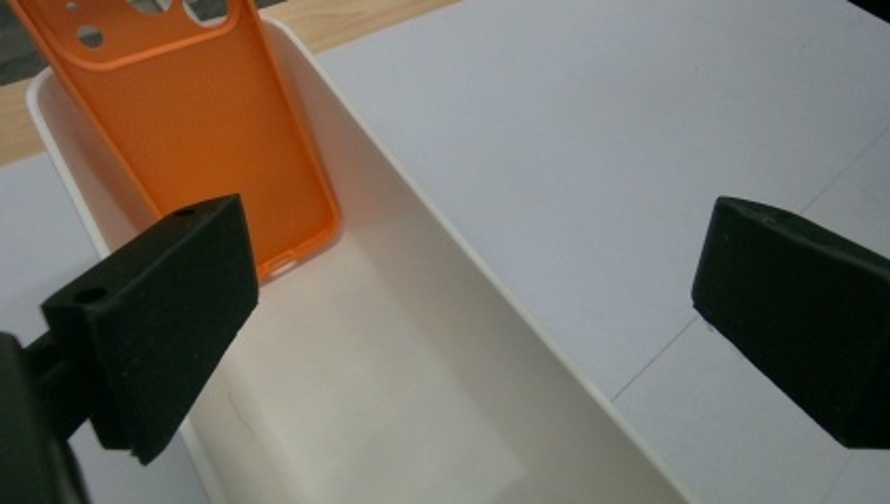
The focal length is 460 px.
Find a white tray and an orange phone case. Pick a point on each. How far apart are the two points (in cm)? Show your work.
White tray: at (504, 347), depth ≈ 15.9 cm
Orange phone case: at (213, 137), depth ≈ 19.8 cm
Difference across the image ≈ 14.8 cm
Depth difference = 19.8 - 15.9 = 3.9 cm
Total distance = √(difference across the image² + depth difference²) = √(14.8² + 3.9²) = 15.3 cm
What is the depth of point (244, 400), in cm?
20.2
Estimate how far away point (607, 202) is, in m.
0.289
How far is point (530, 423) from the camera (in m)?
0.175
